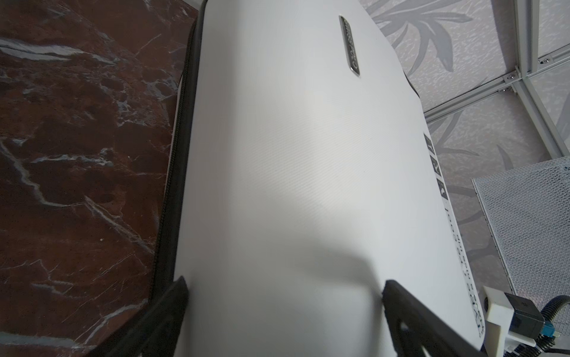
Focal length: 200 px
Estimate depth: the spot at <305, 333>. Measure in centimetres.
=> 7.4 cm
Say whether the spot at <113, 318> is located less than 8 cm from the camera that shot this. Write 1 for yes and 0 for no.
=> 0
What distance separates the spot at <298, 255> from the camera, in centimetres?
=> 8.2 cm
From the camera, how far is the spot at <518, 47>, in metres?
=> 0.502 m
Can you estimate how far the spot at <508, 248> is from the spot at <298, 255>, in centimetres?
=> 79.1 cm
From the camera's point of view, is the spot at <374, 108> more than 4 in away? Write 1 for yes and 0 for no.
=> 1
